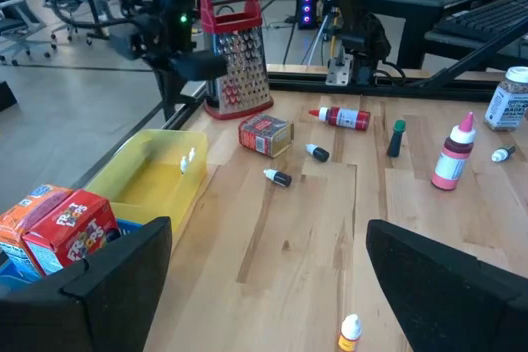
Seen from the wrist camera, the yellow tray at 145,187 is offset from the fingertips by 152 millimeters left.
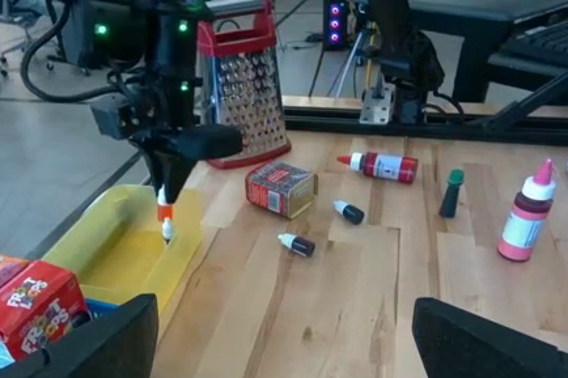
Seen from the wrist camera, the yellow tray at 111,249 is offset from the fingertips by 169 millimeters left.
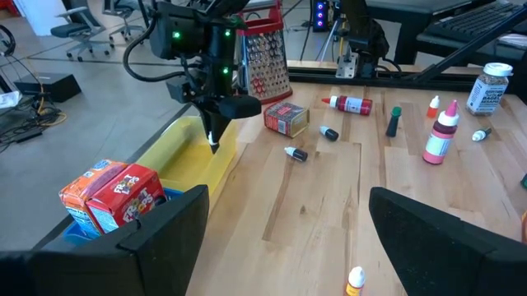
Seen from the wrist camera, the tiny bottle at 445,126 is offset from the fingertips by 254 millimeters right.
